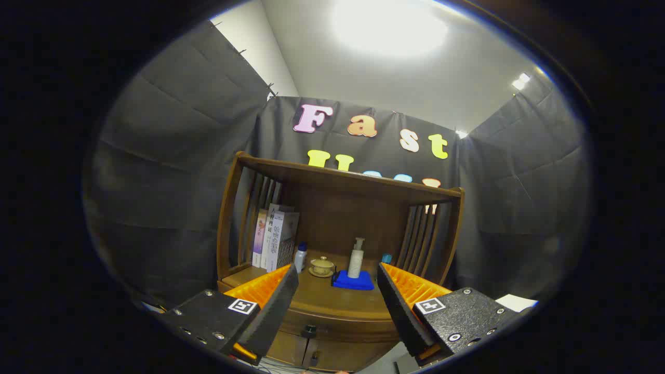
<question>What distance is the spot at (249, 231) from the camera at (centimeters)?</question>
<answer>46.6 centimeters or so.</answer>
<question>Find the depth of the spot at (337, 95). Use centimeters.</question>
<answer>Roughly 250.4 centimeters from the viewpoint.</answer>
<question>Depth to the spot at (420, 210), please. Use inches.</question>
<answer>About 21.6 inches.</answer>
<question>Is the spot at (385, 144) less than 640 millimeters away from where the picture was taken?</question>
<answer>no</answer>
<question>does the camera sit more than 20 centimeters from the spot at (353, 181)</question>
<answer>yes</answer>
